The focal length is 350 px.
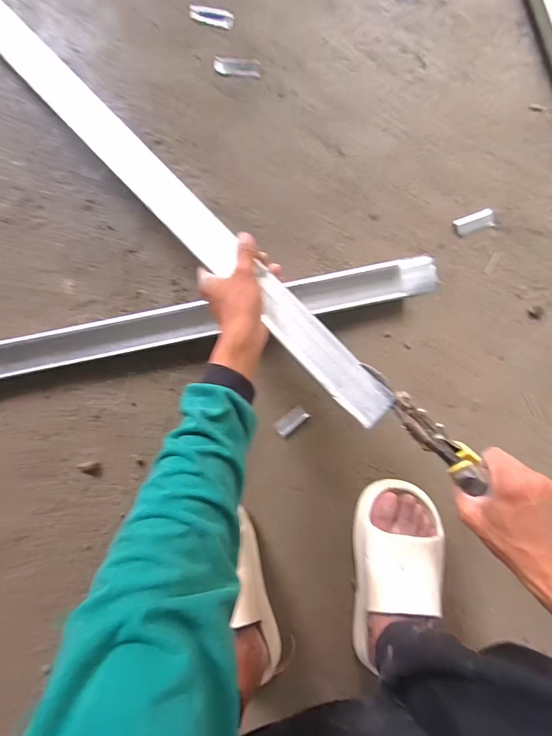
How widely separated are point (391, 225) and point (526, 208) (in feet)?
0.605

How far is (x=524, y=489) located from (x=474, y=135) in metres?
0.456

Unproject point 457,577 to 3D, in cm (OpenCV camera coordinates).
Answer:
(26.5, 30.6, 51.0)

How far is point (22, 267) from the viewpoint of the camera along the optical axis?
1.515ft

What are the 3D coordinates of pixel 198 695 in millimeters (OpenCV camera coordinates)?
(-46, 193, 206)

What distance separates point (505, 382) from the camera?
49.1 cm

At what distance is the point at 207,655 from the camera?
239mm

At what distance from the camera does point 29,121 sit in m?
0.459

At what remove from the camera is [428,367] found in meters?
0.494

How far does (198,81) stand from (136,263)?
0.252 meters

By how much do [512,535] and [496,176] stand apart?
45.4 centimetres

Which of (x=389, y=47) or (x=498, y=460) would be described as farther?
(x=389, y=47)

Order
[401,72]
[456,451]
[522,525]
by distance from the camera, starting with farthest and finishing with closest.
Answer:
[401,72] → [456,451] → [522,525]

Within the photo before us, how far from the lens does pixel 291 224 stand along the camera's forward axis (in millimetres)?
486

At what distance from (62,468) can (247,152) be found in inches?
19.74

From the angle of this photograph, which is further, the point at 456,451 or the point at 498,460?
the point at 456,451

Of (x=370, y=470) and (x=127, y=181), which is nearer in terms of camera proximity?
(x=127, y=181)

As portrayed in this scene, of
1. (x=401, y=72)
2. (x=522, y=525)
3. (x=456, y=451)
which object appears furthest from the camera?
(x=401, y=72)

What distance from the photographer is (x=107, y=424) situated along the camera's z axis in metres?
0.491

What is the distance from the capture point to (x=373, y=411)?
372mm

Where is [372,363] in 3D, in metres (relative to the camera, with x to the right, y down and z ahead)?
(0.135, -0.006, 0.490)

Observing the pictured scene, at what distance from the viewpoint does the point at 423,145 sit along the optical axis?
47.3 centimetres

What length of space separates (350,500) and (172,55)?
657mm
